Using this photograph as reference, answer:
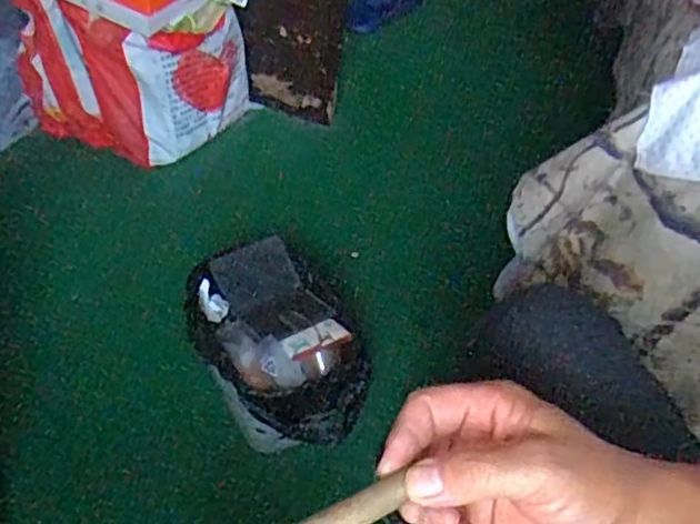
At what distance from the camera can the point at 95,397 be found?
802 mm

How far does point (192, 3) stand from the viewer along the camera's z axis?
1.276 m

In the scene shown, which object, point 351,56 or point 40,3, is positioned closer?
point 40,3

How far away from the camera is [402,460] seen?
1.086ft

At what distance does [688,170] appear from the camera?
1.879ft

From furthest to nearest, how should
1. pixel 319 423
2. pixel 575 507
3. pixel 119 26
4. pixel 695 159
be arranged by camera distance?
pixel 119 26, pixel 319 423, pixel 695 159, pixel 575 507

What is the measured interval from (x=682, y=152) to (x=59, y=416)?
2.266 ft

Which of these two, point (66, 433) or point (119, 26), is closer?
point (66, 433)

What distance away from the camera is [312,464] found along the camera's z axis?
83.3cm

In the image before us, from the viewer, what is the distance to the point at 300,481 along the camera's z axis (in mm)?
819

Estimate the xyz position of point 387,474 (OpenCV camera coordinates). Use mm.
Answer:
(18, 103, 329)

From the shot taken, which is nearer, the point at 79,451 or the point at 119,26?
the point at 79,451

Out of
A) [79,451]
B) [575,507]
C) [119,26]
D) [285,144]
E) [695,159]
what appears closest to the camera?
[575,507]

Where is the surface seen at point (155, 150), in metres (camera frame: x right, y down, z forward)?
(-0.399, -0.229, 1.397)

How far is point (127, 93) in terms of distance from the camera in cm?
131.8

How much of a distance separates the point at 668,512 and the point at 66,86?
4.311ft

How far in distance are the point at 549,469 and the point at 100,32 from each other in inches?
46.15

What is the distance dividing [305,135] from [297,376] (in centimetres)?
82.7

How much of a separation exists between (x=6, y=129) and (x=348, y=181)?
708 millimetres

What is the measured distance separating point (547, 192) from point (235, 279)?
493mm

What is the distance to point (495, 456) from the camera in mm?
313

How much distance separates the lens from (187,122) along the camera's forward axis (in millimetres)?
1403

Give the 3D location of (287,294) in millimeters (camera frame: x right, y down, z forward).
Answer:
(-90, 47, 973)
